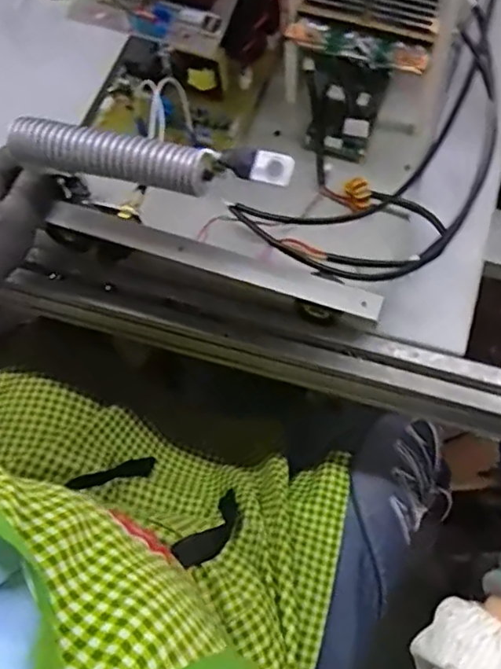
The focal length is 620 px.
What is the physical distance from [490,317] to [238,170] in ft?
2.590

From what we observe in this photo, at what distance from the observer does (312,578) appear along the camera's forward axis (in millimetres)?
576

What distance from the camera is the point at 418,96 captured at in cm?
57.3

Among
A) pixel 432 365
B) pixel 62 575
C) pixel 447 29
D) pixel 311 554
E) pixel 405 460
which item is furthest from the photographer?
pixel 405 460

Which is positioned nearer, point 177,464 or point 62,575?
point 62,575

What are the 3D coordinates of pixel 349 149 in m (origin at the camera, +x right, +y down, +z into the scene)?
(0.093, -0.172, 0.582)

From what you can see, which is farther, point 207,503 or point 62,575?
point 207,503

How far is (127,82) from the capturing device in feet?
1.933

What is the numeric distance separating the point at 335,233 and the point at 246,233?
82mm

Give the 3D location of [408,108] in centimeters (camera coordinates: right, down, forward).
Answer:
(15.0, -21.3, 58.2)

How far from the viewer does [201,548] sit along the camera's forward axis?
20.07 inches

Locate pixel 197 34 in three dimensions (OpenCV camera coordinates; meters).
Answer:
(-0.039, -0.226, 0.480)

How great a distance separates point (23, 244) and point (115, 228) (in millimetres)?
71

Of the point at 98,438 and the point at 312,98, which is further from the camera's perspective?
the point at 98,438

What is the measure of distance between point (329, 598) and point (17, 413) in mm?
375

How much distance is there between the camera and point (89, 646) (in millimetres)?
262

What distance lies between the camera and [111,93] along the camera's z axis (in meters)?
0.591

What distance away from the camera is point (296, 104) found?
0.608 meters

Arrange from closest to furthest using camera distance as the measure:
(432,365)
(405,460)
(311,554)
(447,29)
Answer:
(447,29) < (432,365) < (311,554) < (405,460)

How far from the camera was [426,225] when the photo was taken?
0.546 meters

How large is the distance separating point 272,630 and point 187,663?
253 mm

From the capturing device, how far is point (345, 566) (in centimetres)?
58.7

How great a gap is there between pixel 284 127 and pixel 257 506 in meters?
0.375
